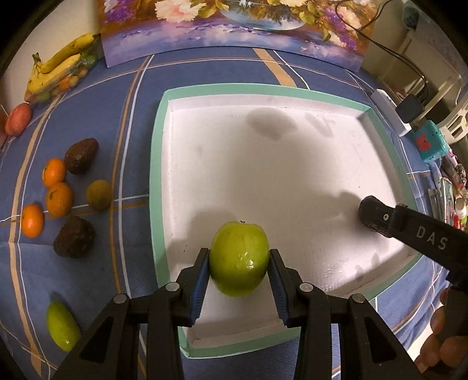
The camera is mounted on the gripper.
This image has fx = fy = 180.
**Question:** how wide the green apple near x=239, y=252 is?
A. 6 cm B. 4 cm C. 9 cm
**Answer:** B

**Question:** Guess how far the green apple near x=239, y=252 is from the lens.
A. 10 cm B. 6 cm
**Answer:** A

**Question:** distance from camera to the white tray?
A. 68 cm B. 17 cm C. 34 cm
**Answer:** B

